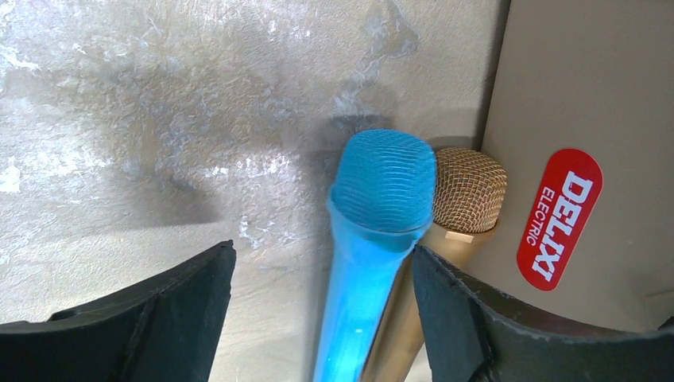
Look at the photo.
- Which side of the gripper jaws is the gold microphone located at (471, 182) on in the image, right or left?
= right
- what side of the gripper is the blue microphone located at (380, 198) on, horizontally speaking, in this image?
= right
